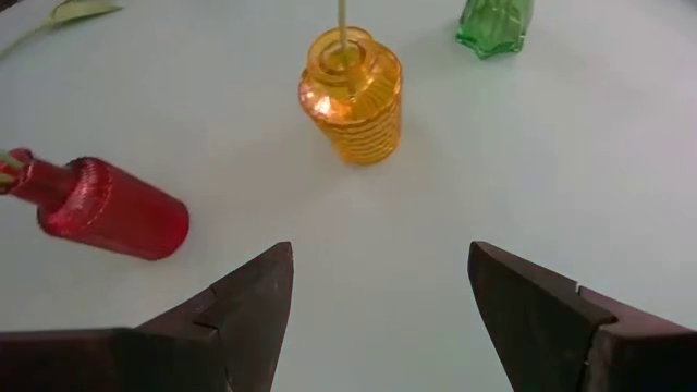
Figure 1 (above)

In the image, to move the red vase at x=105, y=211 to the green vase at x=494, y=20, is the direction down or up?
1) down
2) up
2)
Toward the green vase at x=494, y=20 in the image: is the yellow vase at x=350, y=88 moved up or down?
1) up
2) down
1)
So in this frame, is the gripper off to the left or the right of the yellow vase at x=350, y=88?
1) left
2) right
2)
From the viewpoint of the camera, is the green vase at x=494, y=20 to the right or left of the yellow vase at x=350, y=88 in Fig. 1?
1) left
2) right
2)
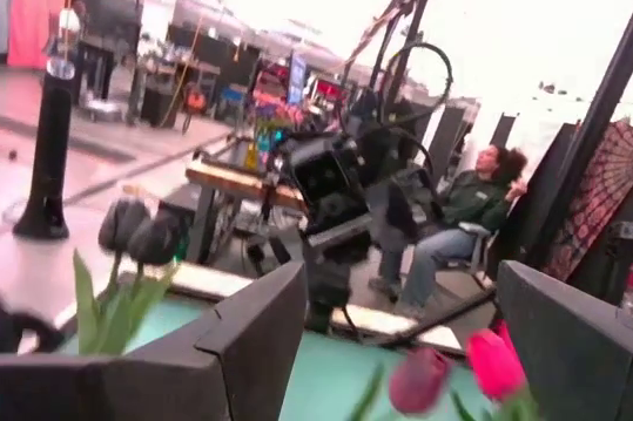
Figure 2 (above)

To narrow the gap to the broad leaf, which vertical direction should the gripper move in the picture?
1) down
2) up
1)
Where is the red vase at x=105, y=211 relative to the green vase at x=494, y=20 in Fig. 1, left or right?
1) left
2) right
1)
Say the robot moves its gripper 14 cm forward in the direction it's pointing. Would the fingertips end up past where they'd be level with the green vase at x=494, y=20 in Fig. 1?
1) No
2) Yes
1)
